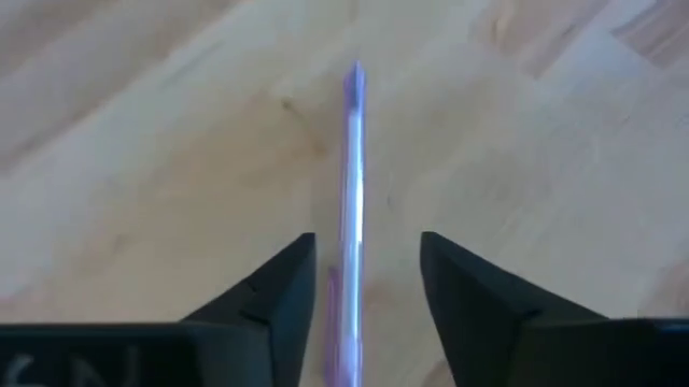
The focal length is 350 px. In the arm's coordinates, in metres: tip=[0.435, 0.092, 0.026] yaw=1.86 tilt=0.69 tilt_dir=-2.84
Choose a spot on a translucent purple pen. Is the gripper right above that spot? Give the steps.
Translucent purple pen: pixel (346, 277)
Going straight down, the gripper lands at: (370, 264)
Offset right in the image ≈ -0.010 m
Offset up in the image ≈ -0.005 m
Image right, in the arm's axes = (cos(yaw), sin(yaw)) = (cos(1.86), sin(1.86)) = (-0.285, 0.958)
Image up, in the arm's axes = (-sin(yaw), cos(yaw)) = (-0.958, -0.285)
Move = offset right × image right + offset up × image up = -0.010 × (-0.285, 0.958) + (-0.005) × (-0.958, -0.285) = (0.008, -0.008) m
Target = tip + move = (0.435, 0.092) + (0.008, -0.008) = (0.443, 0.084) m
Distance to move = √(0.008² + (-0.008)²) = 0.011 m
Lined up (within 0.02 m)? 0.011 < 0.02, so yes
